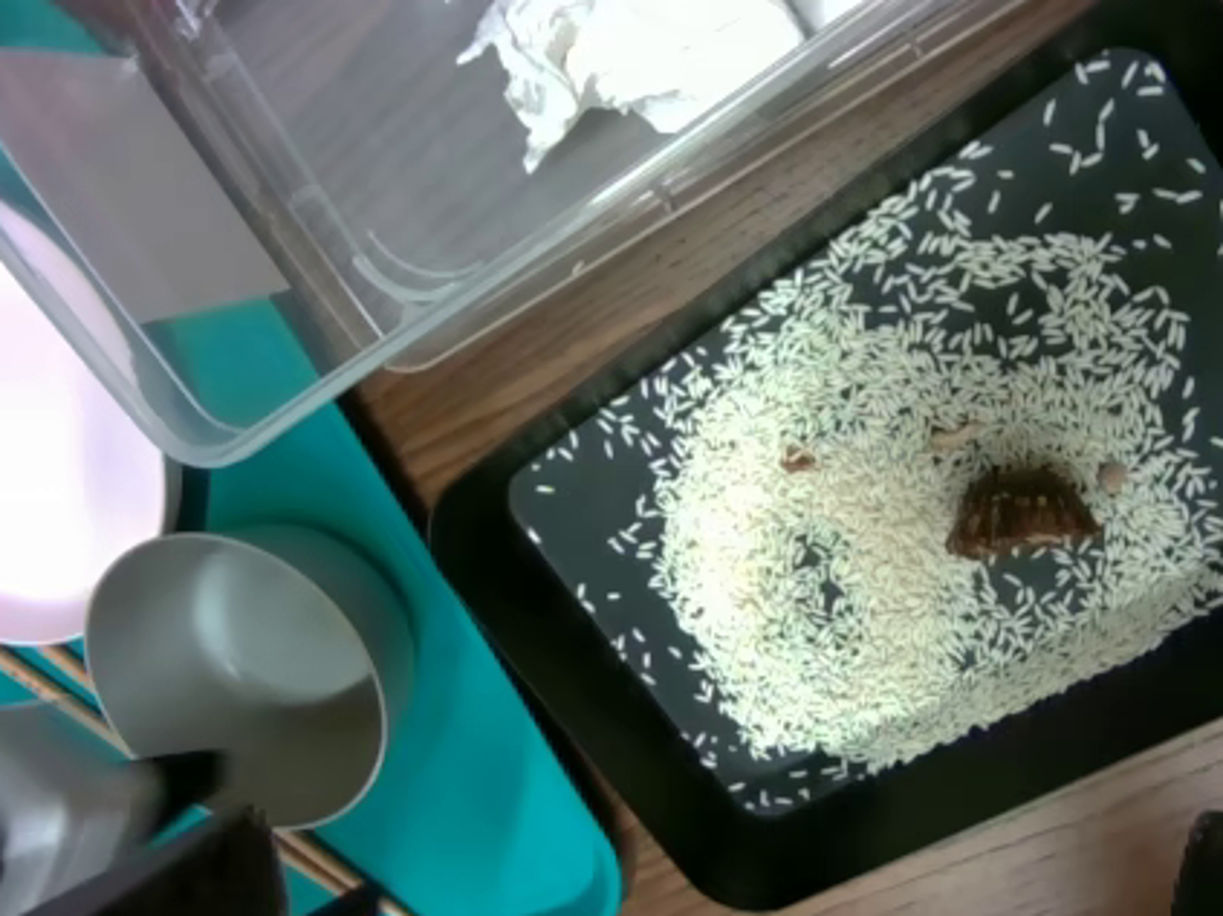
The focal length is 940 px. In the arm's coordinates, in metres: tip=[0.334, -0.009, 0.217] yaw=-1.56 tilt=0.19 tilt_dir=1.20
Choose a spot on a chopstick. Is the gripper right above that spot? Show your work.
Chopstick: pixel (310, 862)
Going straight down, the gripper lands at: (852, 387)
Error right in the picture ≈ -0.227 m
Error up in the picture ≈ -0.222 m
Picture right, in the arm's axes = (cos(yaw), sin(yaw)) = (cos(-1.56), sin(-1.56)) = (0.011, -1.000)
Picture up, in the arm's axes = (-sin(yaw), cos(yaw)) = (1.000, 0.011)
Move = error right * picture right + error up * picture up = -0.227 * (0.011, -1.000) + (-0.222) * (1.000, 0.011) = (-0.224, 0.225) m
Goal = tip + move = (0.334, -0.009) + (-0.224, 0.225) = (0.110, 0.216) m
Distance to move = sqrt((-0.224)^2 + 0.225^2) = 0.317 m
Lined up (within 0.02 m)? 0.317 >= 0.02, so no
